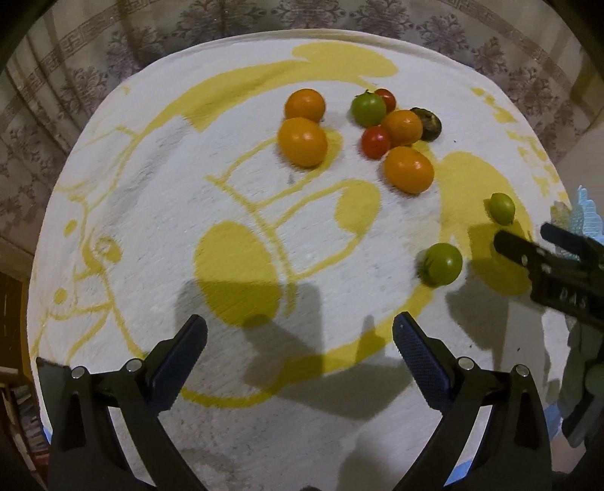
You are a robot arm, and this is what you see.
Operator: depth of point (184, 217)
Robot: approximately 162 millimetres
Operator: From where this photo was taken, how far away is point (315, 167)?
Robot: approximately 176 millimetres
Operator: What's the extra depth of point (261, 106) beyond point (318, 434)?
Robot: approximately 86 millimetres
Operator: For this image, determine the depth of point (446, 85).
Robot: approximately 221 millimetres
Operator: Where along the depth axis is point (218, 66), counting from the camera?
Robot: approximately 232 millimetres
Operator: Taking 100 millimetres as the threshold, is point (200, 215) beyond it from the camera?
Robot: yep
Operator: Roughly how far is point (315, 167) from point (318, 434) in the actual scene?
Robot: approximately 195 millimetres
